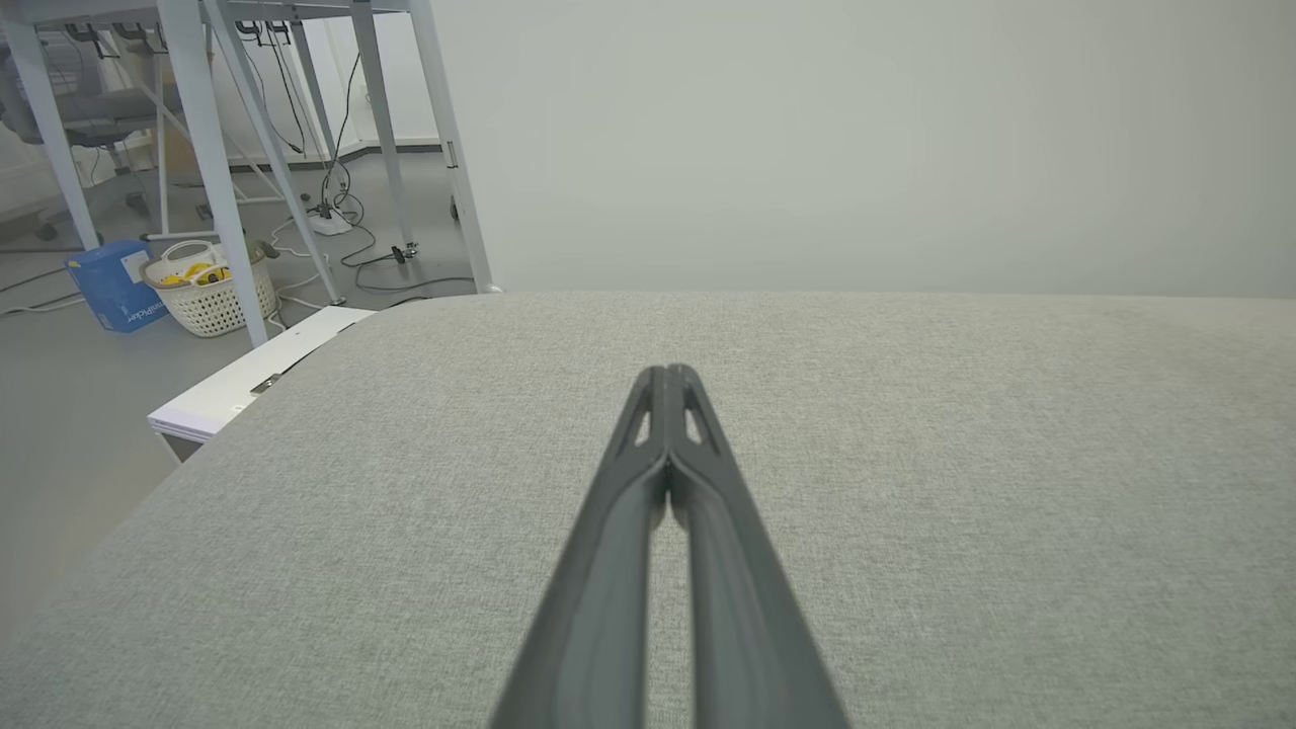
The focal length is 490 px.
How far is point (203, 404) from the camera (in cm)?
68.2
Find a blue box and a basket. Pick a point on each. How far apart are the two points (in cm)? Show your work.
Blue box: pixel (124, 300), depth ~ 127.0 cm
Basket: pixel (205, 310), depth ~ 119.3 cm
Difference in the image plane ~ 31.9 cm
Depth difference = 127.0 - 119.3 = 7.7 cm
Total distance = sqrt(difference in the image plane**2 + depth difference**2) = sqrt(31.9**2 + 7.7**2) = 32.8 cm
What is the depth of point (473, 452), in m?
0.295
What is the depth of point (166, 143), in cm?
198.9
